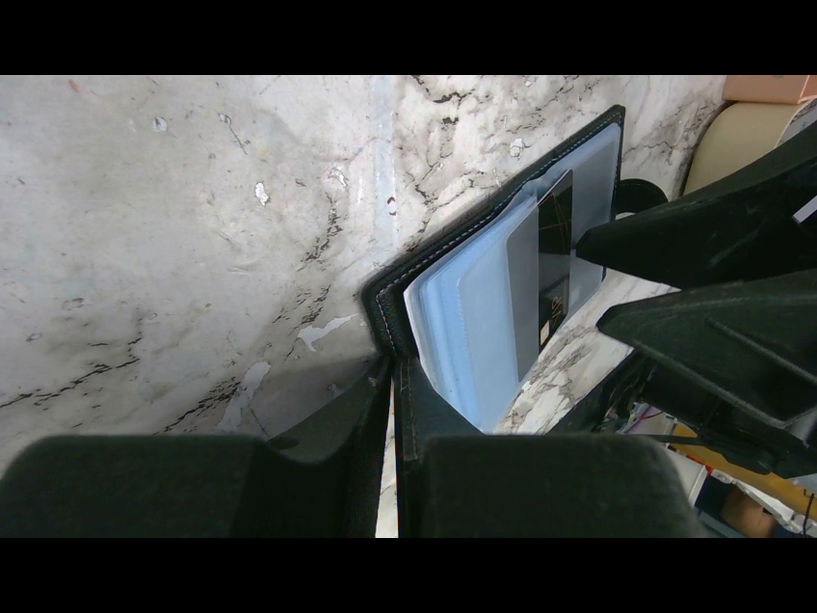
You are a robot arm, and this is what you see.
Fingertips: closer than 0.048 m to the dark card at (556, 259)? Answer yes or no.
no
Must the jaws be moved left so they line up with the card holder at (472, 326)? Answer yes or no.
no
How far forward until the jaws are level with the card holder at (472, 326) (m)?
0.013
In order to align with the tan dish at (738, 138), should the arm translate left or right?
right
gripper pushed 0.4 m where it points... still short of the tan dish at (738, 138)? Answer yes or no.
no
